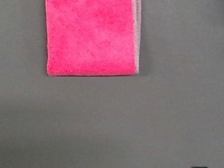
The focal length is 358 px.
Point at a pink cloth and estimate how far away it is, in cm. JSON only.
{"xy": [90, 31], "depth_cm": 46.2}
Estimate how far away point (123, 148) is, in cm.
49.3
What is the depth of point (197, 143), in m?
0.49
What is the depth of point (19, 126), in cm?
49.3
